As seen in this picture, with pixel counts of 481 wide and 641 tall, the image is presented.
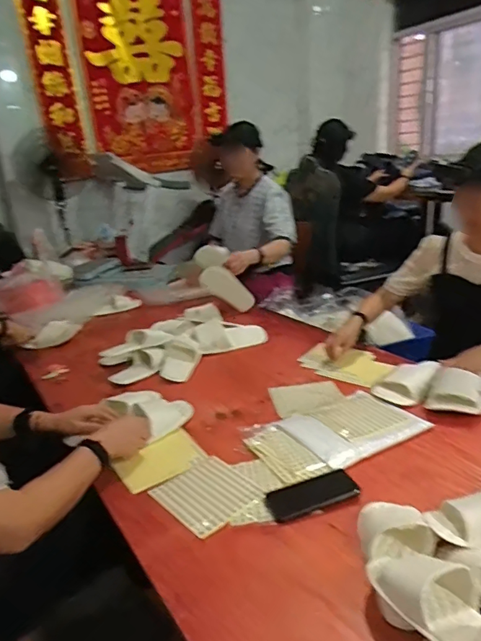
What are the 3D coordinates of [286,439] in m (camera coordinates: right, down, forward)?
(0.099, 0.254, 1.032)

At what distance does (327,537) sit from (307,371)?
0.63 metres

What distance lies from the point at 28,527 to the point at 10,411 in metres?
0.39

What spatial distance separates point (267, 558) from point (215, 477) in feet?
0.73

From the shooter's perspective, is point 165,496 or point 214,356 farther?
point 214,356

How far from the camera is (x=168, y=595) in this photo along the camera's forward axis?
684mm

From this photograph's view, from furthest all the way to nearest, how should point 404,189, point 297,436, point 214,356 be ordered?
1. point 404,189
2. point 214,356
3. point 297,436

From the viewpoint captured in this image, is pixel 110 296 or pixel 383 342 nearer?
pixel 383 342

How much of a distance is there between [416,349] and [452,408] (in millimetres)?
740

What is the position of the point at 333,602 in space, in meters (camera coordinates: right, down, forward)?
(0.128, 0.389, 0.667)

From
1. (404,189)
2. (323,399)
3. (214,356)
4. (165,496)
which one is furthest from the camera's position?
(404,189)

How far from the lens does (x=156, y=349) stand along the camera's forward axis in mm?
1457

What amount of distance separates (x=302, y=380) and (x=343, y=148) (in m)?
1.65

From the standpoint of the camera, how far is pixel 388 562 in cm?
67.2

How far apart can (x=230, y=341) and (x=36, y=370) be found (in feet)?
1.94

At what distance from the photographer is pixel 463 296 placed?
4.510 ft

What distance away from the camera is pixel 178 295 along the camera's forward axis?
6.644 feet

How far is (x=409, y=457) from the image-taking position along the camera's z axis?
948 millimetres

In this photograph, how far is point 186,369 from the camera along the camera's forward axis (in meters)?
1.42

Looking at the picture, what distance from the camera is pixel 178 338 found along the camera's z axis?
4.950ft

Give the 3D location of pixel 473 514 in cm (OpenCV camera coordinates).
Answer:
(33.6, 28.0, 69.7)

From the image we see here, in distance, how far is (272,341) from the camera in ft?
5.05
